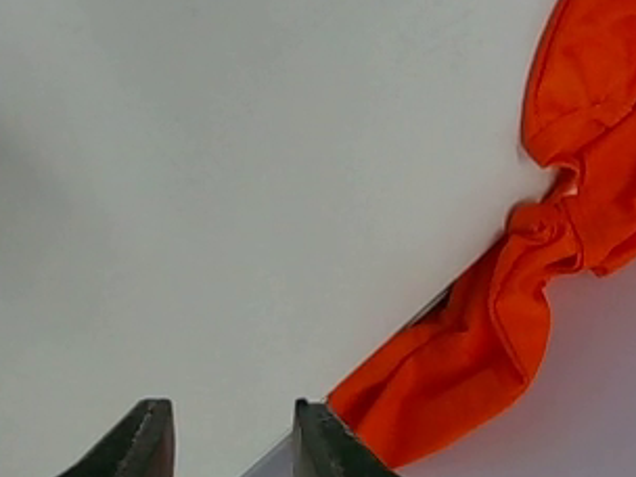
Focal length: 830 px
### The surface at 519,469 is how far from the camera?
a: 262mm
b: 492mm
b

### Would you say the surface at 632,53 or the surface at 273,147 is farther from the camera?
a: the surface at 273,147
b: the surface at 632,53
b

### Camera-to-surface at 174,166 range?
a: 337mm
b: 1362mm
c: 678mm
a

### Let me know the depth of the surface at 273,260.
a: 52mm
b: 202mm
c: 399mm
d: 102mm
c

### Compute the depth of the surface at 241,178 in camera coordinates.
a: 618mm
b: 362mm
c: 212mm
b

### Any idea how far the surface at 632,53 is from the surface at 273,260?
a: 232mm
b: 140mm
a

